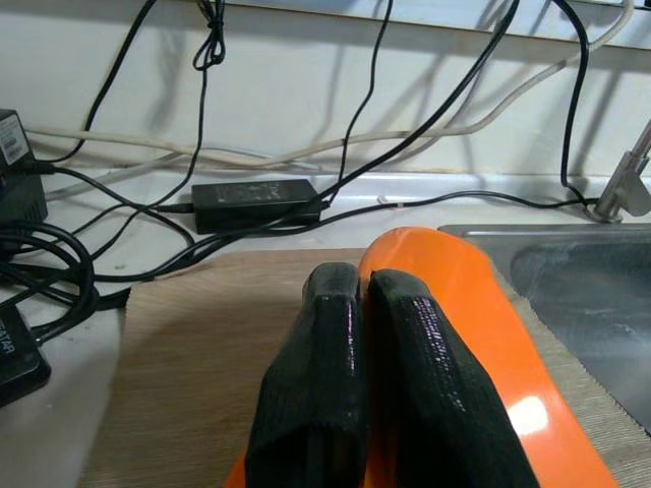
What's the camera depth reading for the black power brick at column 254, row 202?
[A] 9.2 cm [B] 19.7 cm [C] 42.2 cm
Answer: [C]
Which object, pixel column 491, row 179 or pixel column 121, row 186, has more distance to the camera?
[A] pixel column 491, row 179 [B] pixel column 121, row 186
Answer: [A]
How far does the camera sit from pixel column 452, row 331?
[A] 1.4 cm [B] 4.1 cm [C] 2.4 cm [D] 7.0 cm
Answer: [D]
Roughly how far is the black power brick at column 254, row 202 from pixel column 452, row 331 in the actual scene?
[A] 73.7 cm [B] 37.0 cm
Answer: [B]
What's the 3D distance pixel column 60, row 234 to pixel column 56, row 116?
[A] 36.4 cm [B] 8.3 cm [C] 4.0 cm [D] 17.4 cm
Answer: [D]
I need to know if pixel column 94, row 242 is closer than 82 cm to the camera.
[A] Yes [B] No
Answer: [A]
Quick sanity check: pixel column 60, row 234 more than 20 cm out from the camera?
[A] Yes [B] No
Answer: [A]
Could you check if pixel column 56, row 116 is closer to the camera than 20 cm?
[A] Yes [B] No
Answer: [B]
